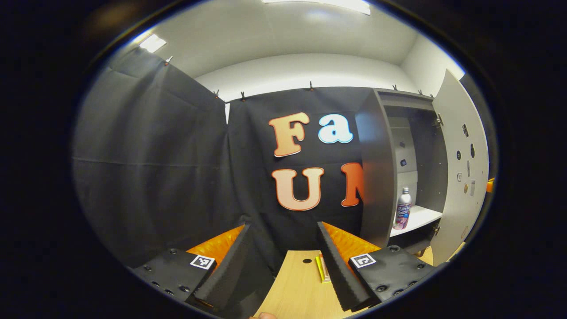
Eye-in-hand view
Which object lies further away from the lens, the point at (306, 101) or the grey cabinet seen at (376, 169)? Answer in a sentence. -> Of the point at (306, 101) and the grey cabinet seen at (376, 169), the one farther from the camera is the point at (306, 101).
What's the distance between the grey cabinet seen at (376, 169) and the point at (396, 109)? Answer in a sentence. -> The real-world distance between the grey cabinet seen at (376, 169) and the point at (396, 109) is approximately 33.4 cm.
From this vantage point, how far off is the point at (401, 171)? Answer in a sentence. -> From the lens, the point at (401, 171) is about 58.7 cm away.
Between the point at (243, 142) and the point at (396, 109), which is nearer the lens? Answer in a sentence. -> In this photo, of the point at (396, 109) and the point at (243, 142), the one closer to the camera is the point at (396, 109).
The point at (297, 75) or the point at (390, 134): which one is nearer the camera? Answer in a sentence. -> When the point at (297, 75) and the point at (390, 134) are compared by distance to the camera, the closer is the point at (390, 134).
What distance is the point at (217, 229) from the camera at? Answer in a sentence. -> The scene depth at the point at (217, 229) is 65.3 cm.
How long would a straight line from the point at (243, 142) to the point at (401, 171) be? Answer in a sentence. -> Taking depth into account, the point at (243, 142) and the point at (401, 171) are 107.4 cm apart.
